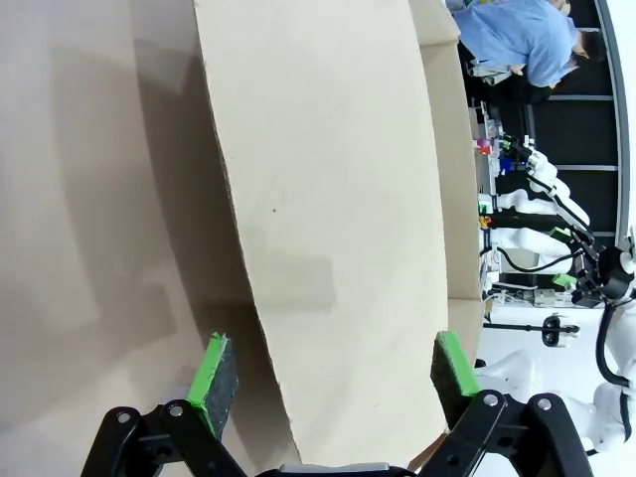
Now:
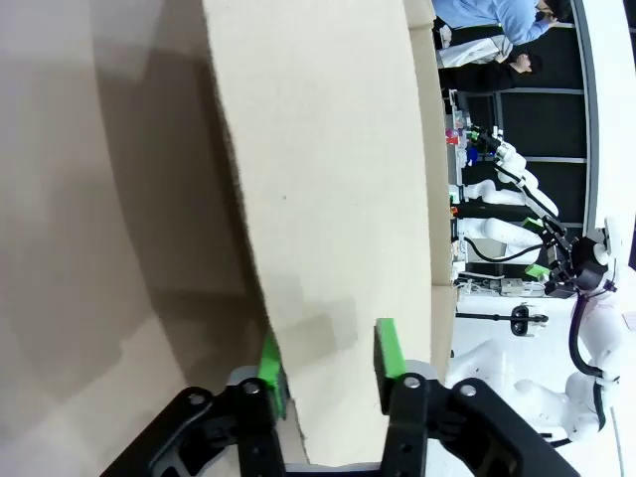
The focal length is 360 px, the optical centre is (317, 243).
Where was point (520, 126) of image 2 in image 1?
[552, 134]
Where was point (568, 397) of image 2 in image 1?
[596, 407]
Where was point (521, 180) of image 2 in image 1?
[552, 189]
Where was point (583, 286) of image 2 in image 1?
[610, 295]
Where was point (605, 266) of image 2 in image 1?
[631, 275]
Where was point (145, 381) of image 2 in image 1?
[189, 374]
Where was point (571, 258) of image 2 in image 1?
[598, 267]
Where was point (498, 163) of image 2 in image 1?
[529, 172]
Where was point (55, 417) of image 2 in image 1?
[105, 403]
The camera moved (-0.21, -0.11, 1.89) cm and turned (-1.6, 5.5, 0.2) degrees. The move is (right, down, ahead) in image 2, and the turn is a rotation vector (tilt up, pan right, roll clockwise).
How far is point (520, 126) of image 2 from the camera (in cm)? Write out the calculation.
Same point in image 1: (552, 134)
Lens distortion: too large to triangulate
Estimated depth ≈ 388.0 cm
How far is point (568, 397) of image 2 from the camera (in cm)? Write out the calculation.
Same point in image 1: (596, 407)
Lens distortion: too large to triangulate
Estimated depth ≈ 77.3 cm
